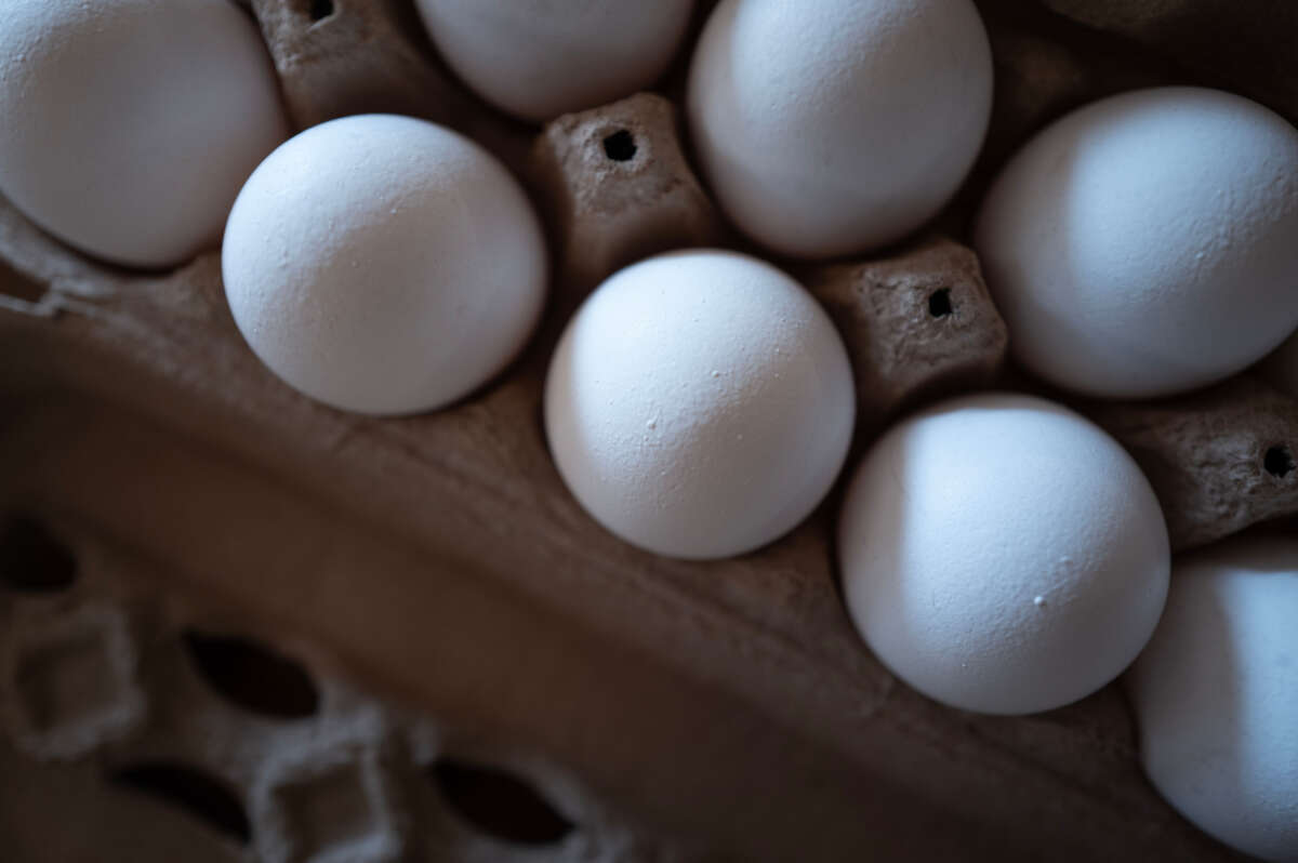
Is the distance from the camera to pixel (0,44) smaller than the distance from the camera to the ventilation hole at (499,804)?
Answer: Yep
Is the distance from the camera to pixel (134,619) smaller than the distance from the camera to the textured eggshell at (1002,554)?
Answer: Nope
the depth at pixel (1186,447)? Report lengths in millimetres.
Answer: 130
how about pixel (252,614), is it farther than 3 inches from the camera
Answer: Yep
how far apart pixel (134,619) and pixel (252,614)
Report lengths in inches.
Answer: 0.8
